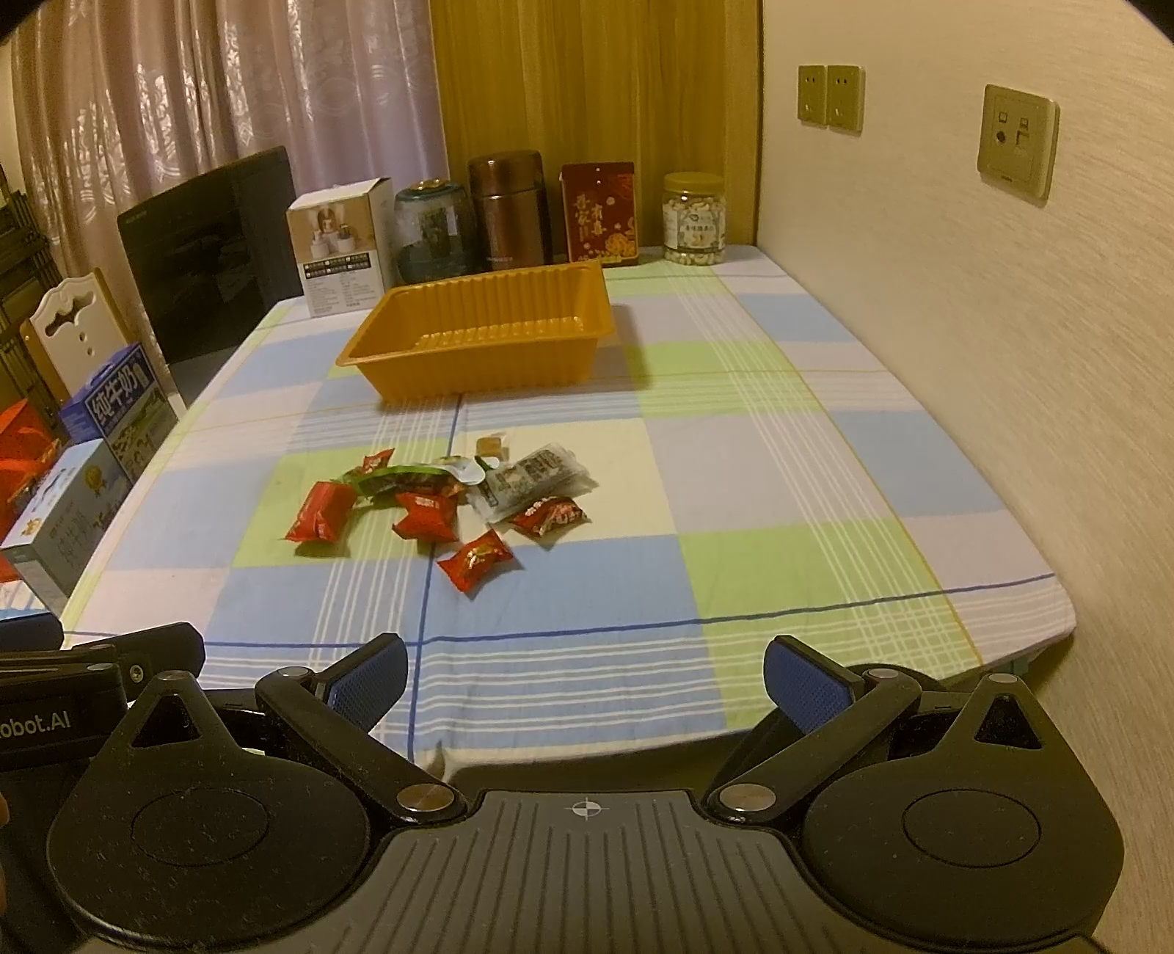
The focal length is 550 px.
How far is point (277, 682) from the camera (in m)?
0.08
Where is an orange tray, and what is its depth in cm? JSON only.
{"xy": [495, 310], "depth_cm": 64.1}
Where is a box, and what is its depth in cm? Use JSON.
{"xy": [344, 227], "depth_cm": 64.9}
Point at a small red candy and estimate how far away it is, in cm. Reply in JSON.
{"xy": [486, 551], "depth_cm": 35.3}
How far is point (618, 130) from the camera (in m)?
0.71
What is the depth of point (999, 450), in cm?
37.6
